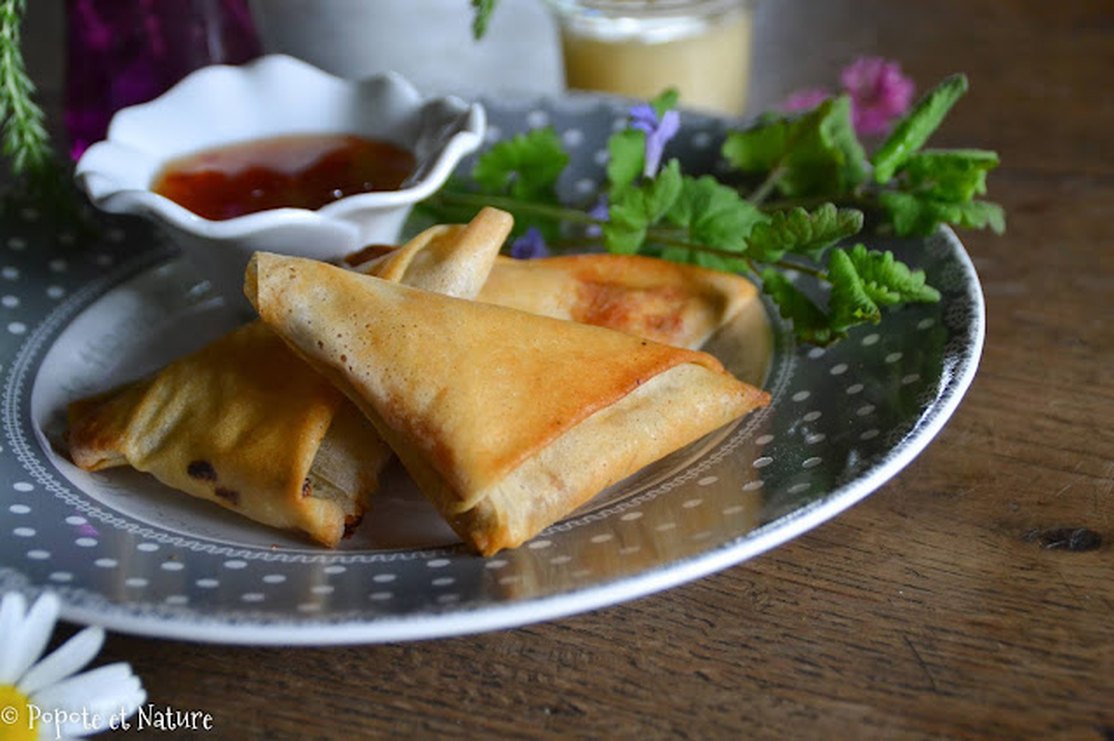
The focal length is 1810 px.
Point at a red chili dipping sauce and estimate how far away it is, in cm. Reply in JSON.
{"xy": [281, 173], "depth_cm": 41.7}
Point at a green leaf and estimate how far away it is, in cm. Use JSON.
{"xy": [803, 150], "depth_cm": 42.5}
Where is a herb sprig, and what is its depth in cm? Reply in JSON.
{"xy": [763, 206], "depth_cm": 42.8}
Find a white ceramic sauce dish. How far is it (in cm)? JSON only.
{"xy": [274, 117], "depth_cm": 43.4}
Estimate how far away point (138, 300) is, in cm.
43.1
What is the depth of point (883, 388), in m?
0.363
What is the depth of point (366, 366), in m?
0.342
